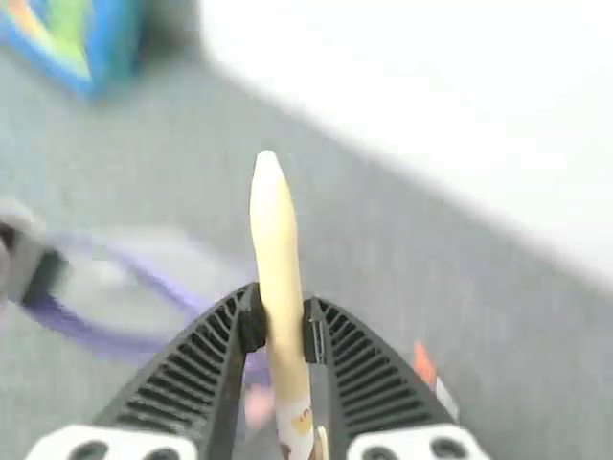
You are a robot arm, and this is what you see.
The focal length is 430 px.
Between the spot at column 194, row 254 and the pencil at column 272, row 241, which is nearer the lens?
the pencil at column 272, row 241
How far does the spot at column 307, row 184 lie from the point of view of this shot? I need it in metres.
approx. 0.486 m
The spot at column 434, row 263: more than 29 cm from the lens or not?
yes
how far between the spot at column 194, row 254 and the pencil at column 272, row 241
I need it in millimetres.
approx. 329 mm
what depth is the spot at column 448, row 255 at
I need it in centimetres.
approx. 45.2 cm
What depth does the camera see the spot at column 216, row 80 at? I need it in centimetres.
approx. 57.1 cm
